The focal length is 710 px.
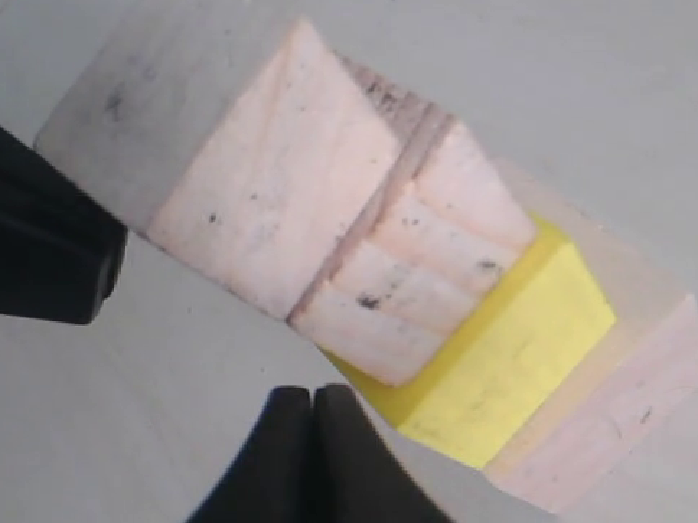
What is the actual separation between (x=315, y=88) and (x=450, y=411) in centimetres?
9.8

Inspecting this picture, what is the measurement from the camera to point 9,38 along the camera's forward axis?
67.1 centimetres

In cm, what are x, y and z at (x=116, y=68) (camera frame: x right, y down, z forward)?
(-4.0, -3.3, 11.8)

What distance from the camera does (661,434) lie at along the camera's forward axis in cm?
27.1

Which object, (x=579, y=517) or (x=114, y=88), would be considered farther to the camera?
(x=579, y=517)

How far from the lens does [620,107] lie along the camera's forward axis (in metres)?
0.332

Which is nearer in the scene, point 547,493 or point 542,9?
point 547,493

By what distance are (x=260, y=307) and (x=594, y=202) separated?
0.232 meters

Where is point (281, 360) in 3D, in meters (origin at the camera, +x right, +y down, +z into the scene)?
(-0.034, 0.051, 0.364)

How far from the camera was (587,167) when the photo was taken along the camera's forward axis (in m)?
0.328

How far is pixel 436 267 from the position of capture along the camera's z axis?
14.8cm

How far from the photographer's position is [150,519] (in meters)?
0.365

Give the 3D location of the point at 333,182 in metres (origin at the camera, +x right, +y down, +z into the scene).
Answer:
(-0.003, -0.014, 0.122)

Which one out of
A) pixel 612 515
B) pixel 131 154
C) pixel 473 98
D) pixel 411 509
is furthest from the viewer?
pixel 473 98

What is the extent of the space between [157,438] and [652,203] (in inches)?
10.64

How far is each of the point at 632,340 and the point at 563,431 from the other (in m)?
0.033

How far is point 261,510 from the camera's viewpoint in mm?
80

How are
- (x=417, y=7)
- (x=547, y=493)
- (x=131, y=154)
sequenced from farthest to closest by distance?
1. (x=417, y=7)
2. (x=547, y=493)
3. (x=131, y=154)

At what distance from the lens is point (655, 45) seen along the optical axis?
33.6 cm

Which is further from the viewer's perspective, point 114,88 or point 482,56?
point 482,56

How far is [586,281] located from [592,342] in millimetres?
32

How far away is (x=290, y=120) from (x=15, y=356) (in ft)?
1.414

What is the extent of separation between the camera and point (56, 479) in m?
0.408
